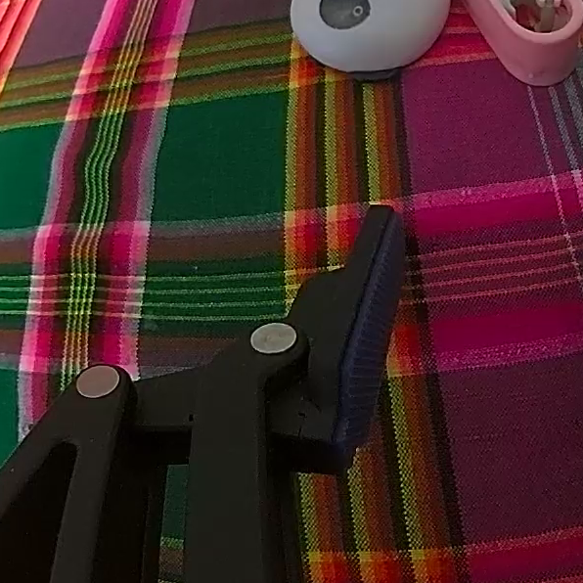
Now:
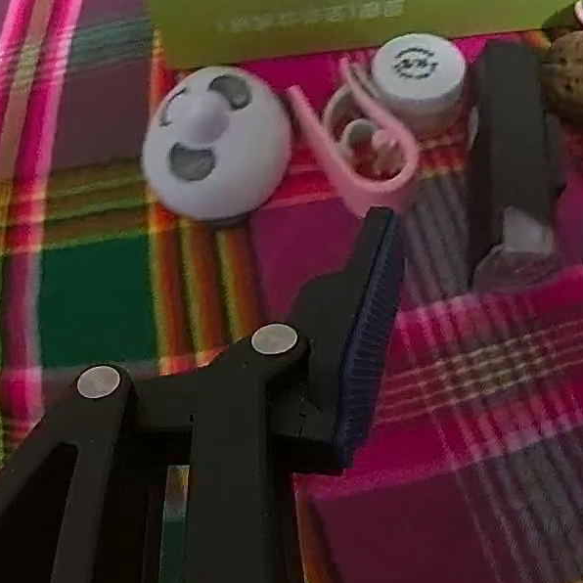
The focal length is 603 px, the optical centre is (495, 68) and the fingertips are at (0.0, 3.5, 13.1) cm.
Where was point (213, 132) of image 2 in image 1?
out of view
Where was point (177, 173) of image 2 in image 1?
[327, 21]
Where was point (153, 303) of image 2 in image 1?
[285, 156]
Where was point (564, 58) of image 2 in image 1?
out of view
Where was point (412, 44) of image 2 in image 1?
out of view
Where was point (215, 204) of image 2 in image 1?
[365, 56]
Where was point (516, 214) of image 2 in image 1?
out of view
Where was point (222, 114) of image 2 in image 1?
out of view
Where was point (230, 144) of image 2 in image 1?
out of view
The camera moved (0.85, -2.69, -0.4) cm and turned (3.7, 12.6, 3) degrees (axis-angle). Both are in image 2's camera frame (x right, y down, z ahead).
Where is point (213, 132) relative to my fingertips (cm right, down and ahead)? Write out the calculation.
Same point in image 1: out of view, so can't triangulate
Depth: about 14.5 cm
Right of the camera: about -7.4 cm
Down from the camera: about 1.7 cm
Offset = (right, down, depth) - fingertips = (-7.4, 1.7, 14.5) - (0.0, 3.5, 13.1) = (-7.4, -1.8, 1.4) cm
Between the fingers? no
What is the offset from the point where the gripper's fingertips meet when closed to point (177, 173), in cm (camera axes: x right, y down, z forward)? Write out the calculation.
Same point in image 1: (327, 21)
Lens distortion: too large to triangulate
Depth: about 13.9 cm
Right of the camera: about -8.2 cm
Down from the camera: about 2.7 cm
Offset = (right, down, depth) - fingertips = (-8.2, 2.7, 13.9) - (0.0, 3.5, 13.1) = (-8.2, -0.8, 0.8) cm
Between the fingers? no
